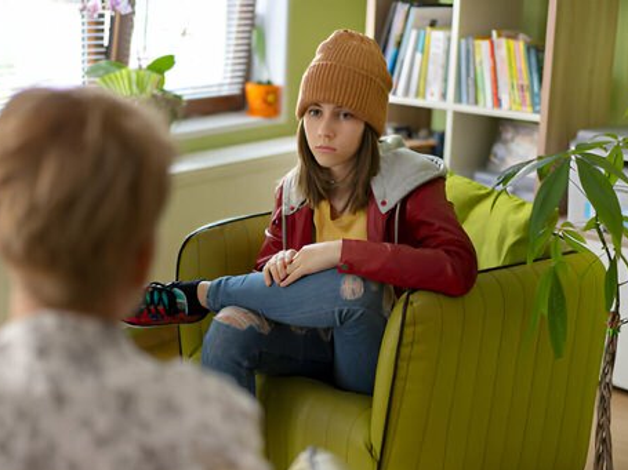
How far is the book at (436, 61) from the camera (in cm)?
413.3
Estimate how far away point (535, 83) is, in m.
3.83
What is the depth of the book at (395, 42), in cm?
427.7
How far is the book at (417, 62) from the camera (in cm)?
420.3
